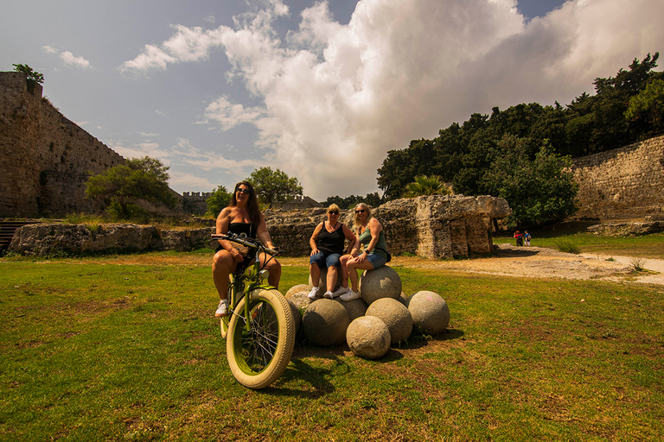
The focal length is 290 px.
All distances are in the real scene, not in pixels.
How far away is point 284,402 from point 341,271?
2384mm

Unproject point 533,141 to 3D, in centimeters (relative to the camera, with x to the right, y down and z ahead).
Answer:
(2601, -1030, 3744)

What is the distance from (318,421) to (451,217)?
51.1ft

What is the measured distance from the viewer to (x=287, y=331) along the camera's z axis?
285 centimetres

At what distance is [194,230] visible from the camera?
20.0 m

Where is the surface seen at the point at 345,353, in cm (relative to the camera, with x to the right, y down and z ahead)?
(18, 182, 397)

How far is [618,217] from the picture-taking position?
29.1 meters

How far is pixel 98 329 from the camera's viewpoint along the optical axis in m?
4.45

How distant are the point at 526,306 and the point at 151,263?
1492cm

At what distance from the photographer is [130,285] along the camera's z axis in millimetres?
8008

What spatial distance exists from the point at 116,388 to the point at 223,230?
2051 mm

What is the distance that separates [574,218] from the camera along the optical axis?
33.1 meters

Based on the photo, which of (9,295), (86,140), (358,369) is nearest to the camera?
(358,369)

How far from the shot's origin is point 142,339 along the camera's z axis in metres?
4.09

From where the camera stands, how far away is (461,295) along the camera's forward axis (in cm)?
736

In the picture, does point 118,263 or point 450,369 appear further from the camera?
point 118,263

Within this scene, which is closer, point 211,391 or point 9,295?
point 211,391

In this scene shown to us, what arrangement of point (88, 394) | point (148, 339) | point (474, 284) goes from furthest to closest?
point (474, 284) → point (148, 339) → point (88, 394)

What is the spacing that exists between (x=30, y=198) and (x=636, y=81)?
70462 mm

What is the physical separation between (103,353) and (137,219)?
23742 mm

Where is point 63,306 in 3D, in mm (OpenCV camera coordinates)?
(-5138, 1630, 5562)

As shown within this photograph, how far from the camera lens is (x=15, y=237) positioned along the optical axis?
47.6 feet

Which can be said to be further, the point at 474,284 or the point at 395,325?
the point at 474,284
